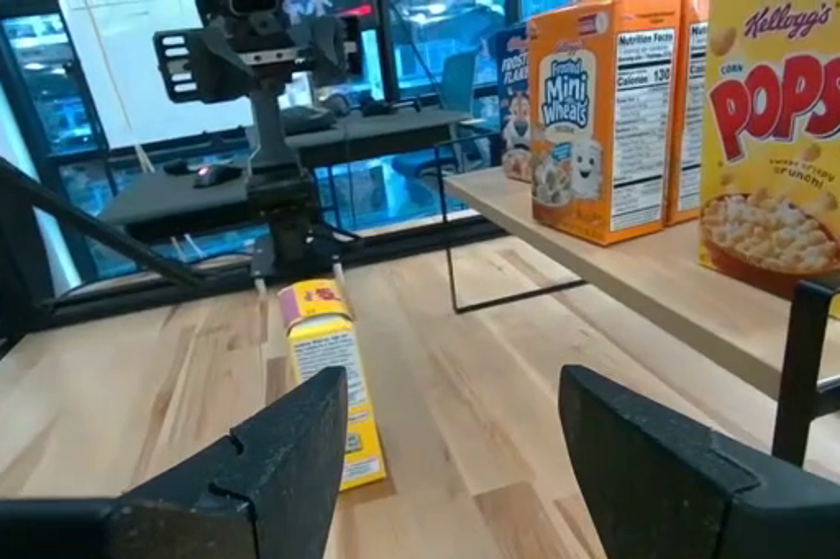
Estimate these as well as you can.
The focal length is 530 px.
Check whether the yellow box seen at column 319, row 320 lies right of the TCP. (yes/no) no
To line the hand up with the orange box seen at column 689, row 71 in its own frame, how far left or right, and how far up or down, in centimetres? right 13.1 and up 6.9
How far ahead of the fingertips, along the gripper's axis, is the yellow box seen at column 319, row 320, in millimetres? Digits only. 188
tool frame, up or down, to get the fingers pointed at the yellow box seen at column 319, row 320 down
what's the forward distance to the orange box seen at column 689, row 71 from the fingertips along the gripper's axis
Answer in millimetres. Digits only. 195
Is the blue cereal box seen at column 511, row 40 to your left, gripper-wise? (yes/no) no
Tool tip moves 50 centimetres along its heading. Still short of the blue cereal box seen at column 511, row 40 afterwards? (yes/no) no
